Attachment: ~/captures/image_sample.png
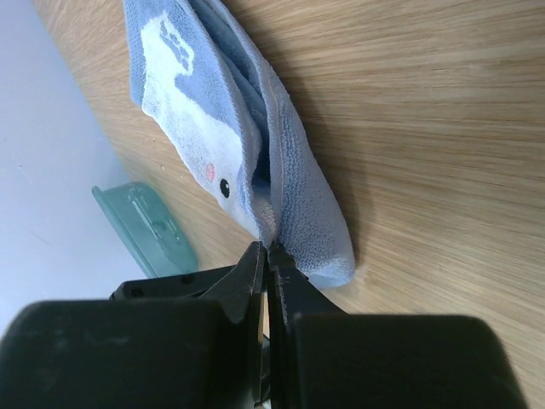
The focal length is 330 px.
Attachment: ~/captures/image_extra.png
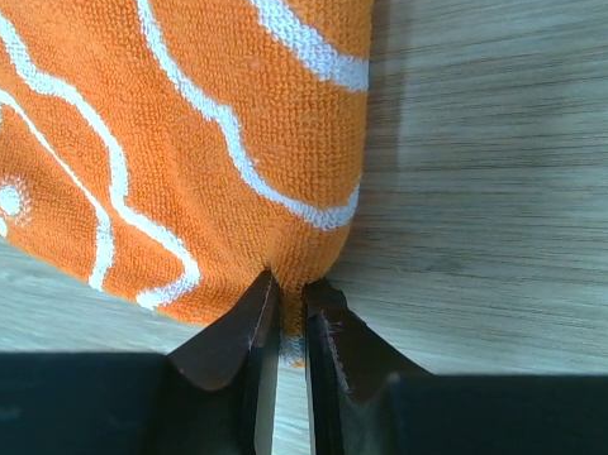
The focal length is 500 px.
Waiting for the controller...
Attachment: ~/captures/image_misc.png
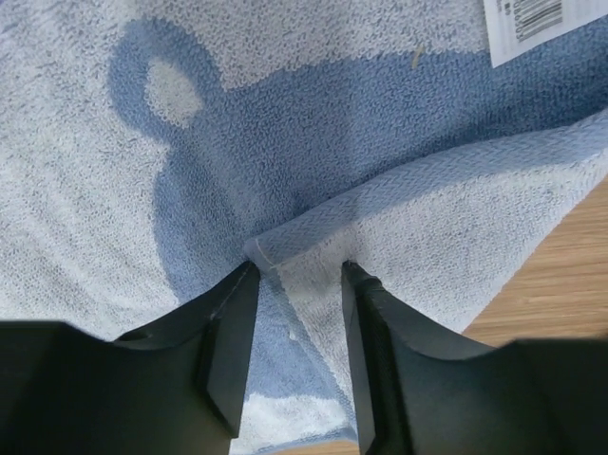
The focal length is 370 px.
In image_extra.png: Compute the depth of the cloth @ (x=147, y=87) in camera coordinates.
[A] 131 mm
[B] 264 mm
[A] 131 mm

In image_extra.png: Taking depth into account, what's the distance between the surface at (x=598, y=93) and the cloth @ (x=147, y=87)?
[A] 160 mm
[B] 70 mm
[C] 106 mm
[C] 106 mm

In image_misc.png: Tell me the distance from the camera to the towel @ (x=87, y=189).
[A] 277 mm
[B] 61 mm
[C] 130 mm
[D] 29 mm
[C] 130 mm

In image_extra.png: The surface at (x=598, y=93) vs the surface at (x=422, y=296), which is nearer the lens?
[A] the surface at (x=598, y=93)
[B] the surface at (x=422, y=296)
[A] the surface at (x=598, y=93)

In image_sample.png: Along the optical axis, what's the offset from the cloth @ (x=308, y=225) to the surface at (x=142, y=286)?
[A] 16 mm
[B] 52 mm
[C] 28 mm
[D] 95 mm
[B] 52 mm

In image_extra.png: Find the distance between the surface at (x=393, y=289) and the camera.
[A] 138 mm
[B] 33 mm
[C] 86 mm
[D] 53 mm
[A] 138 mm

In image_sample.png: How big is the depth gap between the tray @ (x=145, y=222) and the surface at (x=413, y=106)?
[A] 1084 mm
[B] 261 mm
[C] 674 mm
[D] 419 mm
[D] 419 mm

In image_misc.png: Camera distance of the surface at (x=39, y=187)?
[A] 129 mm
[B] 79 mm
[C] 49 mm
[A] 129 mm

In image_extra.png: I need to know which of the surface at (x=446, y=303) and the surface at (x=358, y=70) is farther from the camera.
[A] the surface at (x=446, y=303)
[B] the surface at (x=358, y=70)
[A] the surface at (x=446, y=303)

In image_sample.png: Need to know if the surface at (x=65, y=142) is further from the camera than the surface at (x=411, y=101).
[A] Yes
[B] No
[A] Yes

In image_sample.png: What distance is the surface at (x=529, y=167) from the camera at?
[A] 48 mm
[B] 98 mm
[B] 98 mm

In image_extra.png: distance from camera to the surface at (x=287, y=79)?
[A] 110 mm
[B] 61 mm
[A] 110 mm

